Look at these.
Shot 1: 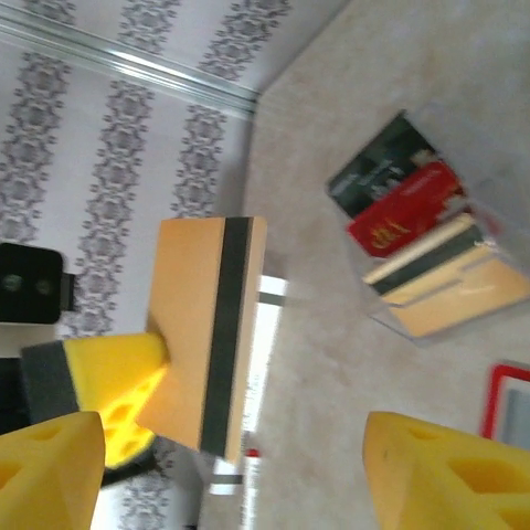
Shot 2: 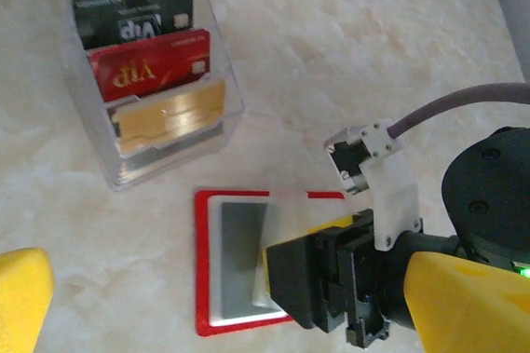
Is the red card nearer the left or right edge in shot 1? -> right
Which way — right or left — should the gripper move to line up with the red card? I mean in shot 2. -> left
